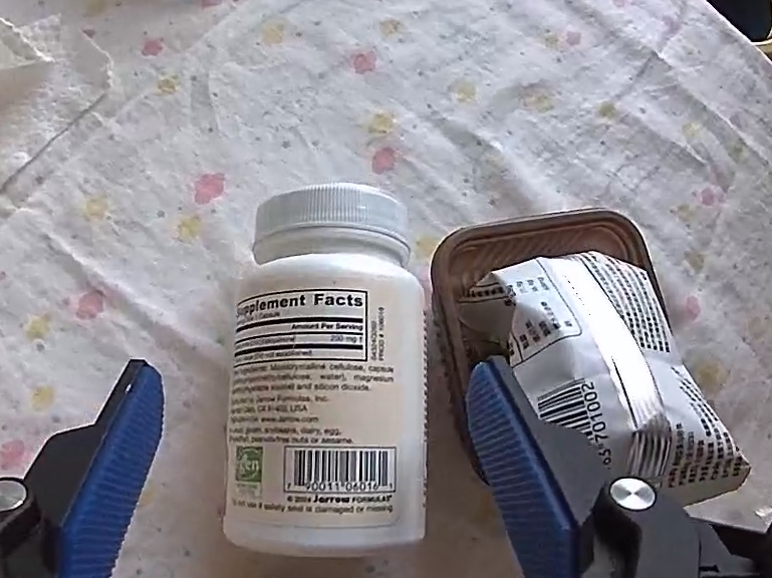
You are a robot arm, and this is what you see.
Input: Which object has less sideways clearance from the picture's right border, the pill bottle near [329, 365] or the white packet near [605, 355]?
[A] the white packet [B] the pill bottle
Output: [A] the white packet
Input: To approach the pill bottle near [329, 365] from the side facing the white packet near [605, 355], do I come in from the left or right, in the camera view?
[A] left [B] right
Output: [B] right
